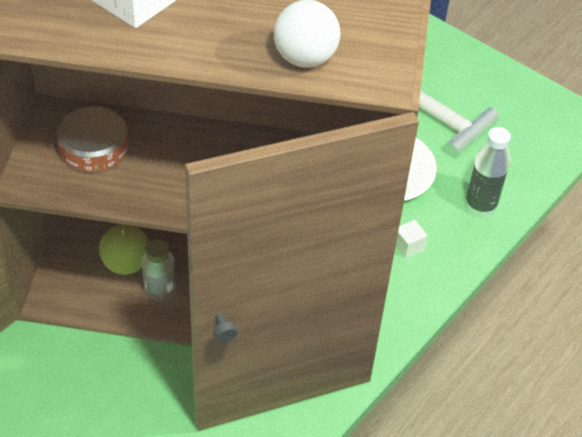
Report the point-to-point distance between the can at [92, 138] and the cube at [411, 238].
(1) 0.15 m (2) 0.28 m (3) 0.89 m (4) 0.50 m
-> 4
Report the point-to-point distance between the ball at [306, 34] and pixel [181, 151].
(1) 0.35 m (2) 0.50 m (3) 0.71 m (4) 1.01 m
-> 1
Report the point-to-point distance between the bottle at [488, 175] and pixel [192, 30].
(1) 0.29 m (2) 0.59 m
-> 2
